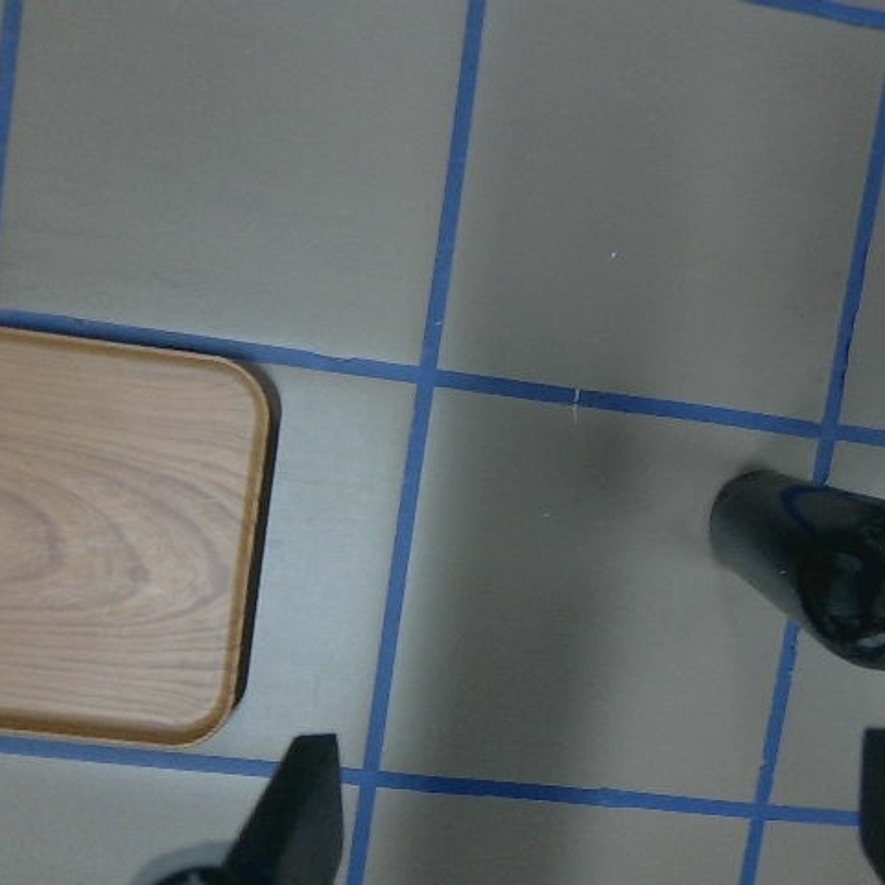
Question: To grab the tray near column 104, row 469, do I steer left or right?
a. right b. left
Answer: b. left

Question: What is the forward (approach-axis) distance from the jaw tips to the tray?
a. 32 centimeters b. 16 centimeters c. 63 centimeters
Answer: a. 32 centimeters

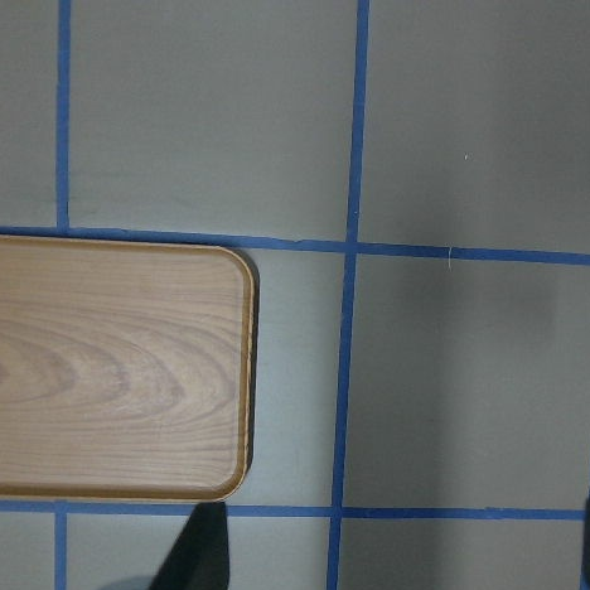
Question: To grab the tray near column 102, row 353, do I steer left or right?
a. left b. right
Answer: a. left

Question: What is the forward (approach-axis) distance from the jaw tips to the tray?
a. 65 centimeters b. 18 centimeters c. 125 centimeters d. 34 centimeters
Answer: d. 34 centimeters

